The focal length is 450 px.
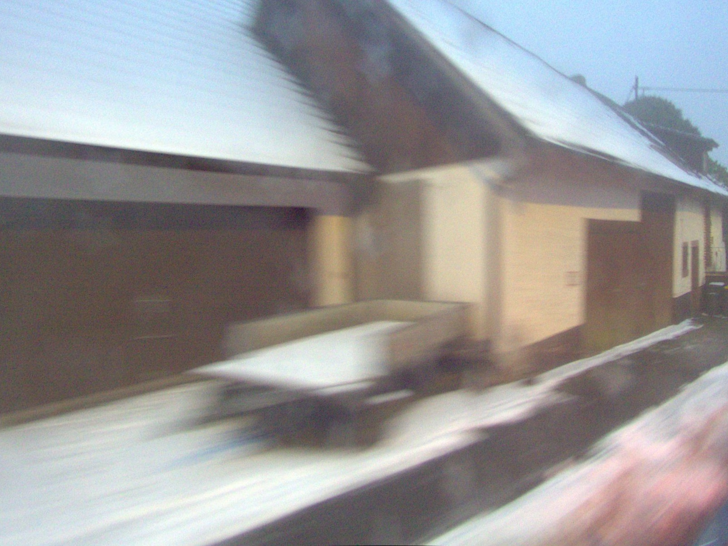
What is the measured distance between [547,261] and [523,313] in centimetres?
90

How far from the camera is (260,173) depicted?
6303 mm

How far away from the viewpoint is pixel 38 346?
4.91 meters

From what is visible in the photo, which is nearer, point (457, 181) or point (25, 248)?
point (25, 248)

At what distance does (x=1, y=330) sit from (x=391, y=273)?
4642mm

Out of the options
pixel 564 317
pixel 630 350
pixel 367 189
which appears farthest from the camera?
pixel 630 350

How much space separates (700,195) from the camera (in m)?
13.3

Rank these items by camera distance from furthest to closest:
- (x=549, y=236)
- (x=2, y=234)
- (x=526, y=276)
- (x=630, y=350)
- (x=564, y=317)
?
(x=630, y=350)
(x=564, y=317)
(x=549, y=236)
(x=526, y=276)
(x=2, y=234)

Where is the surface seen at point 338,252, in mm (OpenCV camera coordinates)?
(-400, -328, 7370)

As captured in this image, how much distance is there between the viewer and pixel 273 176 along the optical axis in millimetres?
6478

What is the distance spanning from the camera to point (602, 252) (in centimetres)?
753

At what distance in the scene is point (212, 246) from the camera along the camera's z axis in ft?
20.3

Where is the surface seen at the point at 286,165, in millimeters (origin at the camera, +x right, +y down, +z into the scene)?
(-983, -1321, 5789)

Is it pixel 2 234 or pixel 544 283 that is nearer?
pixel 2 234

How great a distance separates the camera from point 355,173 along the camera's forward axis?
6.60 m

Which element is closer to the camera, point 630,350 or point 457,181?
point 457,181

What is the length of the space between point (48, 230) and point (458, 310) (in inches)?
180

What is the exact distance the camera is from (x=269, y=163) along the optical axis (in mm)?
5582

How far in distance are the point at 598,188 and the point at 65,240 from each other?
7.46m

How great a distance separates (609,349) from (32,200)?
8552 mm

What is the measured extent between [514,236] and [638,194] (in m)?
4.95

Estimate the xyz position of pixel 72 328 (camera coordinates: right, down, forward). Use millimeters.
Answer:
(-3174, 584, 5115)

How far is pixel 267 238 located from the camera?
673 centimetres
